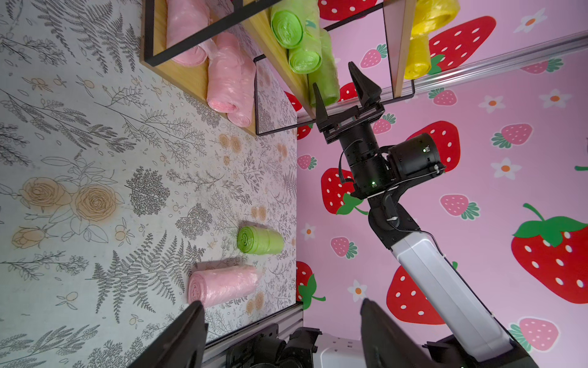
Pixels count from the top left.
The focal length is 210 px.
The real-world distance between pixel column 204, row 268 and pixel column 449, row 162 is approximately 29.4 in.
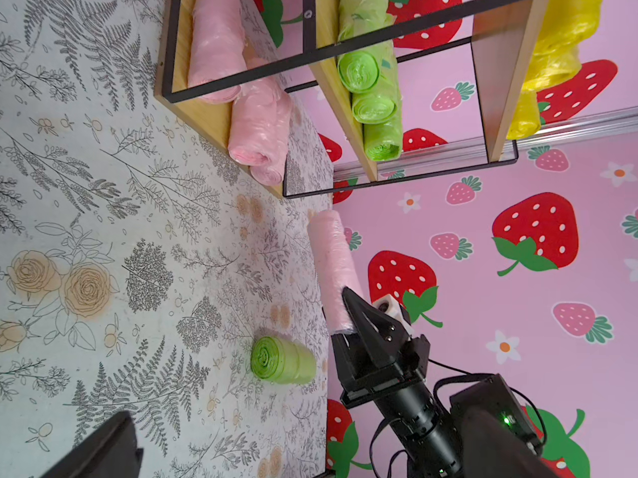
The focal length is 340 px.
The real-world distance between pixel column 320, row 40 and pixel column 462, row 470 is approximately 16.0 in.
